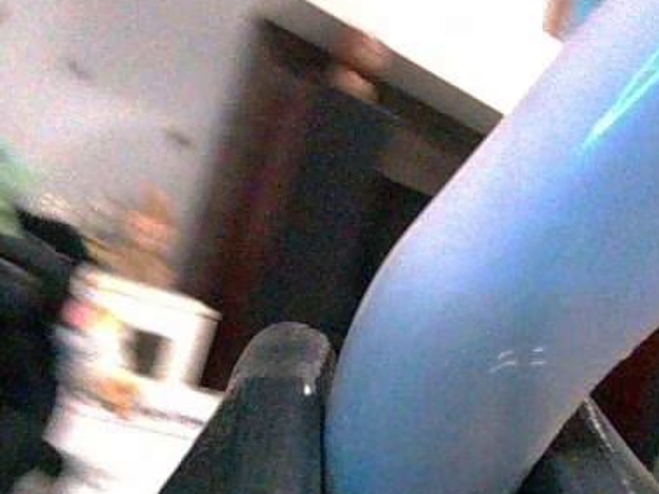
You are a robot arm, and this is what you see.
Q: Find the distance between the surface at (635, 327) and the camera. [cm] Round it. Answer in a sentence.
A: It's about 6 centimetres away.
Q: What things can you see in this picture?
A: There is a smooth pale blue object between dark gripper fingers, with a blurry white box-like thing, a dark brown upright structure and a pale wall behind.
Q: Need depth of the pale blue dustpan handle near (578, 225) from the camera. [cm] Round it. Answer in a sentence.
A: I'd estimate 6 centimetres.
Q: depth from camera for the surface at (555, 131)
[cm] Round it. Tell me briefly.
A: Looks like 6 centimetres.
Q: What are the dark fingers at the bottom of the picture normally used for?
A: They are gripper fingers, used for grasping and holding things.
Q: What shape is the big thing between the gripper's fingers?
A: Long, smooth and gently curved
